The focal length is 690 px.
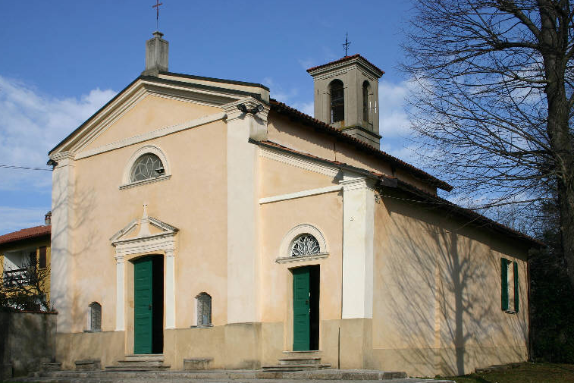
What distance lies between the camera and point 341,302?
530 inches

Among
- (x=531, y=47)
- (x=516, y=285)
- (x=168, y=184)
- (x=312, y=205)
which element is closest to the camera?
(x=531, y=47)

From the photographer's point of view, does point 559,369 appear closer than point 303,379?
No

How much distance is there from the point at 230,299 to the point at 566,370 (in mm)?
9643

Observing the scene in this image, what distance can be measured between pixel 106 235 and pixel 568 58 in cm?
1214

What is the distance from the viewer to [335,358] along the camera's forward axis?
1336 centimetres

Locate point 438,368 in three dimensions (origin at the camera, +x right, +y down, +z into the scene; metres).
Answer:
(3.49, 4.07, 15.79)

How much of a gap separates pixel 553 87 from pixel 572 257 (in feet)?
9.50

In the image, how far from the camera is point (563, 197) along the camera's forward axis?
11.4m

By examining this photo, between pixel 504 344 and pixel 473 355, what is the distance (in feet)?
9.36

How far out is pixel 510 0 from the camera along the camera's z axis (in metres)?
11.9

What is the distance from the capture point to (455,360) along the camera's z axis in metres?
16.7

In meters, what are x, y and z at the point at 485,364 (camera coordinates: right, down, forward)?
(5.40, 4.70, 18.66)

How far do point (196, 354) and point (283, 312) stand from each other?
2.50 meters

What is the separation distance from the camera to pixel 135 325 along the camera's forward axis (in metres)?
17.3

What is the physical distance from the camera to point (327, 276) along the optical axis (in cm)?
1379

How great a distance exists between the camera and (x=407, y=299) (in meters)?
14.9

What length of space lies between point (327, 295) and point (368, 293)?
0.89 m

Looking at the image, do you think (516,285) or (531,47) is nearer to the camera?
(531,47)

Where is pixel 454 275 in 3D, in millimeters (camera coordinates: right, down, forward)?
(4215, 2117, 17258)

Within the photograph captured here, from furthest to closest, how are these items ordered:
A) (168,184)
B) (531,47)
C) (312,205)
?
(168,184) → (312,205) → (531,47)

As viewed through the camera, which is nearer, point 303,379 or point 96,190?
point 303,379

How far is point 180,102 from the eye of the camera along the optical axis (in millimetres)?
17209
